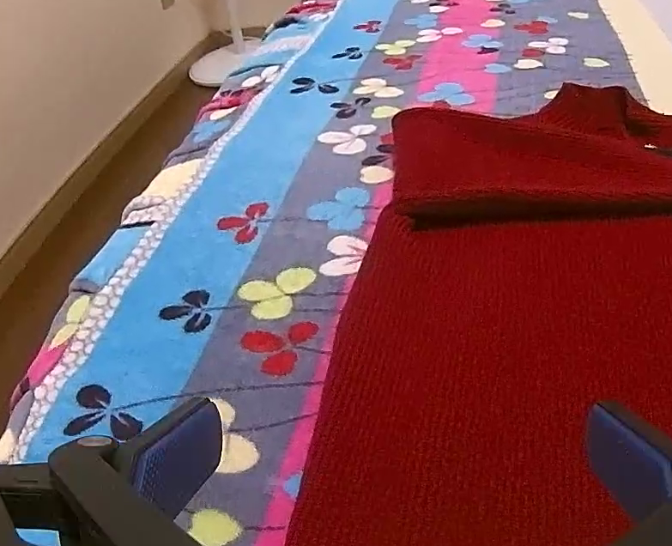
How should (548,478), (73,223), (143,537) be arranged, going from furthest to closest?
(73,223) → (548,478) → (143,537)

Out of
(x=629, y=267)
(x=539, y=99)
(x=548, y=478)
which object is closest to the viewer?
(x=548, y=478)

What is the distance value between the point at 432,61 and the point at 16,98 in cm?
108.4

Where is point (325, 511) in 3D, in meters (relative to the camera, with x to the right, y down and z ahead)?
(-0.008, 0.143, 0.368)

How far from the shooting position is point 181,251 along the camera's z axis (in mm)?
615

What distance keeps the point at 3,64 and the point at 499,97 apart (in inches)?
47.86

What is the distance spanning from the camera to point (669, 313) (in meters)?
0.444

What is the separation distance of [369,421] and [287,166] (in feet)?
1.240

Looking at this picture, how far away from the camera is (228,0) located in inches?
80.95

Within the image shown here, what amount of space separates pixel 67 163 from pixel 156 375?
135.0 centimetres

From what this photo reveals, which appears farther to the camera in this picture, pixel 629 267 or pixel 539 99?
pixel 539 99

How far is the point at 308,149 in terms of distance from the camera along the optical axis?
73.9 centimetres

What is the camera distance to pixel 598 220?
54.1cm

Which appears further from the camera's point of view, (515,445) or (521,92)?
(521,92)

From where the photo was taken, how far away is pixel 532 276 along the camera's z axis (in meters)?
0.497

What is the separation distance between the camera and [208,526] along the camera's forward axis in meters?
0.388

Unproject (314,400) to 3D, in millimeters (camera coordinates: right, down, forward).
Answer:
(-16, 91, 453)

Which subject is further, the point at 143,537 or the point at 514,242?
the point at 514,242

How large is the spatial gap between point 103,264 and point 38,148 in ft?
3.632

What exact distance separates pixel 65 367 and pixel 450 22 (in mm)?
845

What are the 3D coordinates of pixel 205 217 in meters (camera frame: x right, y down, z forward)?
(-0.135, -0.056, 0.652)

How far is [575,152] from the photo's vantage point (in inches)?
23.61

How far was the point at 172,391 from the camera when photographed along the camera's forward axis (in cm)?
47.6
